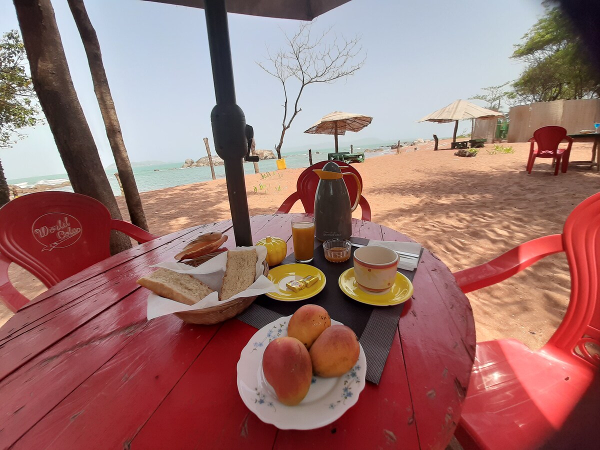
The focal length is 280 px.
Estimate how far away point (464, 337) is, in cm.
54.5
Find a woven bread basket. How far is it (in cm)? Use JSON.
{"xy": [219, 309], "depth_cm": 56.7}
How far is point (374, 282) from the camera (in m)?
0.653
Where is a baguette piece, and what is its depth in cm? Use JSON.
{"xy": [176, 286], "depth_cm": 62.1}
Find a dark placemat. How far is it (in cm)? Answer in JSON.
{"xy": [338, 309], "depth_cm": 63.1}
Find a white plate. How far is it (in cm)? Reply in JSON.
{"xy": [314, 401], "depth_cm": 42.2}
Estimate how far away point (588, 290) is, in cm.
78.5
